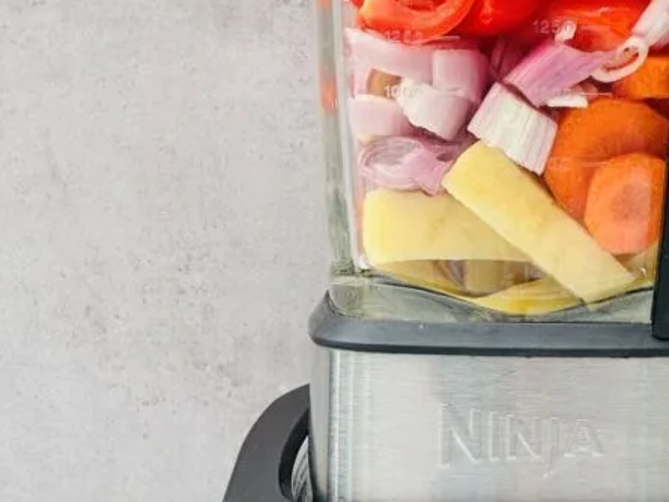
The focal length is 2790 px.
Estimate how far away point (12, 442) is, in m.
1.04
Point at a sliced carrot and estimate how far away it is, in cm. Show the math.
Pixel: (599, 145)
Opposite edges: (547, 185), (648, 108)
Size in the image = √((648 − 547)² + (185 − 108)²) = 127 px
True size ≈ 3.7 cm
Depth = focal length × true size / size in the image = 2790 × 3.7 / 127 = 81.3 cm
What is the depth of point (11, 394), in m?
1.03
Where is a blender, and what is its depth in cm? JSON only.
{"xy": [549, 429], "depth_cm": 82.6}
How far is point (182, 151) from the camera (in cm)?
101.0
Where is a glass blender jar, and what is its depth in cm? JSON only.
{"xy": [578, 101], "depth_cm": 80.6}
